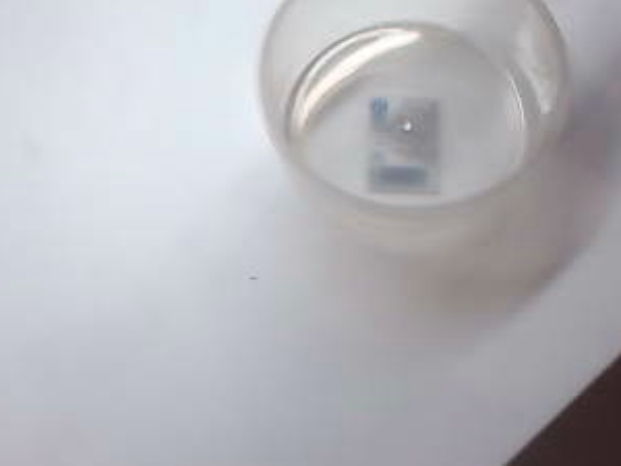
Question: Estimate the distance from the camera to point column 69, row 218.
Answer: 532 mm.

Question: distance the box at column 417, row 90 and point column 133, row 158
Answer: 170 mm.

Question: What's the range from the camera to the box at column 417, row 90?
Answer: 545 mm.

Question: Range to point column 301, row 340?
Answer: 506 mm.

